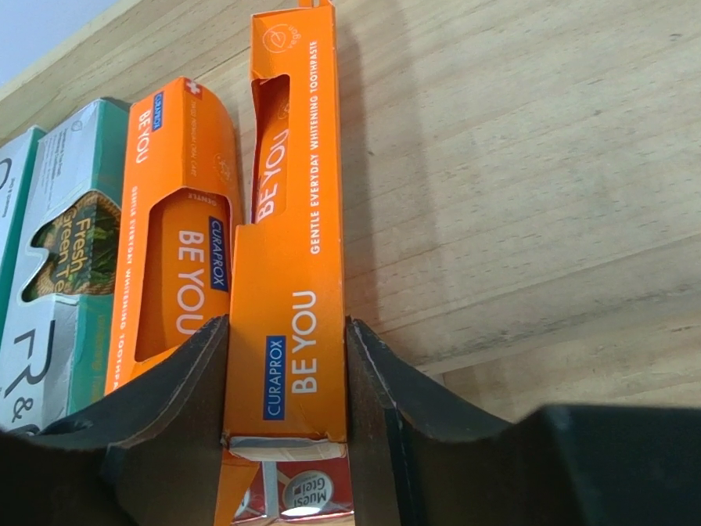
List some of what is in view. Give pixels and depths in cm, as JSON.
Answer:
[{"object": "light wooden shelf", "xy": [554, 162], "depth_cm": 16.6}]

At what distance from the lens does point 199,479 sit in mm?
96

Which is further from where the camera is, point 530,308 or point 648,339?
point 648,339

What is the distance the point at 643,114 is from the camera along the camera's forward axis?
0.161 meters

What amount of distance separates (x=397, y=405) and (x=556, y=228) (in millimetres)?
97

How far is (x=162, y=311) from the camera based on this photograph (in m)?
0.160

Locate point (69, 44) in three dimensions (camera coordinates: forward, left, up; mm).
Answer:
(241, 143, 112)

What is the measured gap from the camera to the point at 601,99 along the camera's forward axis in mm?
169

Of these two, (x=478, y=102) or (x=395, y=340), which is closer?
(x=395, y=340)

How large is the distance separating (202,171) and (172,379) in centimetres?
11.4

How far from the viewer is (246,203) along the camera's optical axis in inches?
8.30

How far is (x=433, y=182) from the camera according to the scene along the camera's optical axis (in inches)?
7.12

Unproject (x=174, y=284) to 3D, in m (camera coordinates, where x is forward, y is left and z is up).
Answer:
(0.166, 0.060, -0.007)

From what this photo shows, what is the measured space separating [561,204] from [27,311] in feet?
0.639

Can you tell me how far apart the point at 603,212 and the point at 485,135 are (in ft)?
0.155

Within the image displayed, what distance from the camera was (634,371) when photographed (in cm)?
32.8

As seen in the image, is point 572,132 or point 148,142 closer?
point 572,132

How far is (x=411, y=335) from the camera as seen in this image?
16.1 centimetres
